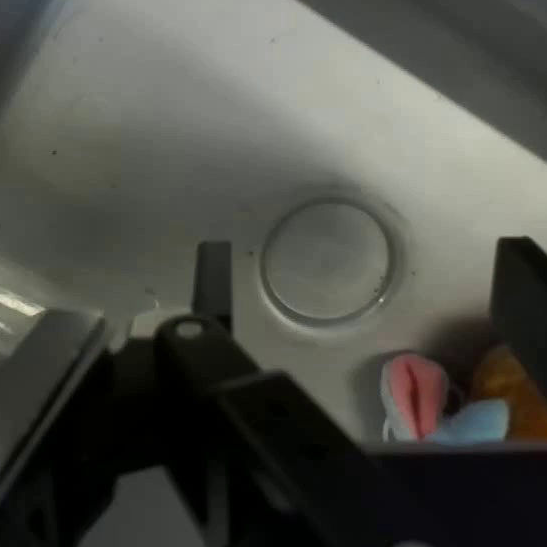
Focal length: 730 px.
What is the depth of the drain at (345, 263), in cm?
22.1
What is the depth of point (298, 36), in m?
0.20
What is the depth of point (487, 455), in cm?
9.5
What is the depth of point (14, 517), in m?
0.08
